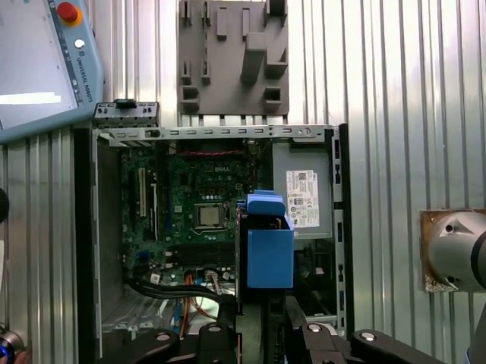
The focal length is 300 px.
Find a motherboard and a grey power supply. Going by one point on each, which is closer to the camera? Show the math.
Motherboard: at (190, 196), depth ~ 54.0 cm
Grey power supply: at (304, 189), depth ~ 41.1 cm
Comparison: 41.1 < 54.0
Closer: grey power supply
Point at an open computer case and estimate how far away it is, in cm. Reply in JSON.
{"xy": [84, 227], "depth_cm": 38.0}
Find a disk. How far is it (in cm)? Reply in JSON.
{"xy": [269, 250], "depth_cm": 12.7}
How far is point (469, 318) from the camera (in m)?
0.585
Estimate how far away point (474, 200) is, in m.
0.589
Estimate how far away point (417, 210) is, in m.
0.583
